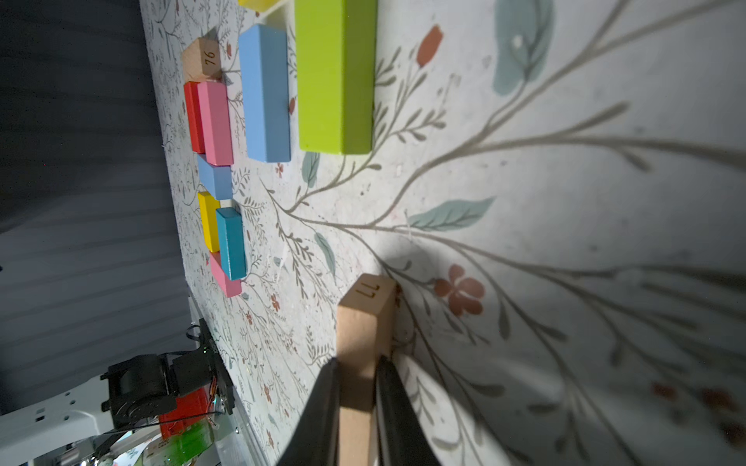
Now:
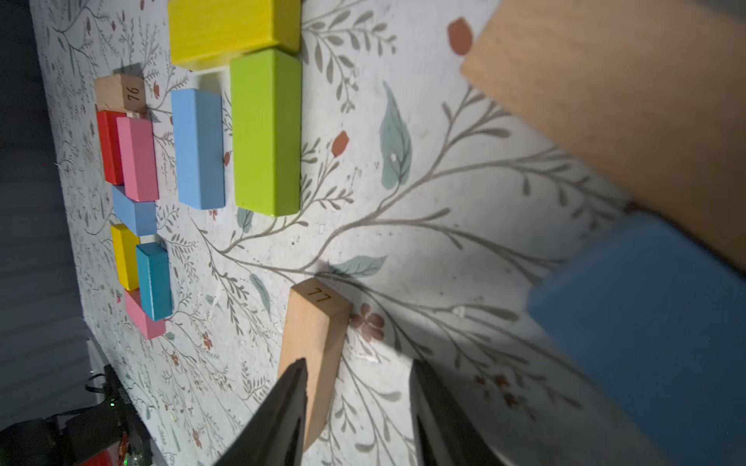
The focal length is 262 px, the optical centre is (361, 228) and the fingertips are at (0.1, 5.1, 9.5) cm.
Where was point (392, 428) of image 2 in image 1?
[485, 428]
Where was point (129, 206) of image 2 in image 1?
[209, 171]
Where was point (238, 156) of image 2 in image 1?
[303, 99]
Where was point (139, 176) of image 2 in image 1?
[216, 141]
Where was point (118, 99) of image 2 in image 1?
[198, 65]
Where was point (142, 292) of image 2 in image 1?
[221, 254]
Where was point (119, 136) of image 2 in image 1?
[200, 104]
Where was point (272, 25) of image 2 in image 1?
out of view
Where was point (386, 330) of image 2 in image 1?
[486, 302]
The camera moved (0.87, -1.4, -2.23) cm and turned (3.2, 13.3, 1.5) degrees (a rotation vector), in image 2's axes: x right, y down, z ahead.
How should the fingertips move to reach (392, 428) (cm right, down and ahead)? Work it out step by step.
In image 1: (485, 428)
Lens distortion: small
With the camera's turn undone = (485, 428) rotated by (-3.2, -13.3, -1.5) degrees = (425, 432)
Parallax in x = 425 - 392 = 33 px
Pixels from centre = 425 - 361 = 64 px
Depth = (focal length * move right - pixels from centre * move ahead) / parallax = (262 * 0.87 - 64 * (-2.23)) / 33 = (227.94 - (-142.72)) / 33 = 370.66 / 33 = 11.2 cm
Right of the camera: about 1.3 cm
Down from the camera: about 8.0 cm
Offset = (right, down, depth) - fingertips = (1.3, 8.0, 11.2) - (0.1, 5.1, 9.5) = (1.2, 2.9, 1.7) cm
Is that point where the fingertips would close? no
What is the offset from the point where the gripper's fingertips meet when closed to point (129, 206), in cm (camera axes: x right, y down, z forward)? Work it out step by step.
In image 1: (209, 171)
Lens distortion: small, but non-square pixels can throw off triangulation
Depth: about 22.4 cm
Right of the camera = (x - centre x) * depth / focal length = (129 - 361) * 22.4 / 262 = -19.8 cm
Down from the camera = (y - centre y) * depth / focal length = (206 - 228) * 22.4 / 262 = -1.9 cm
Offset = (right, down, depth) - fingertips = (-19.8, -1.9, 22.4) - (0.1, 5.1, 9.5) = (-19.9, -7.0, 12.9) cm
Is that point where the fingertips would close? no
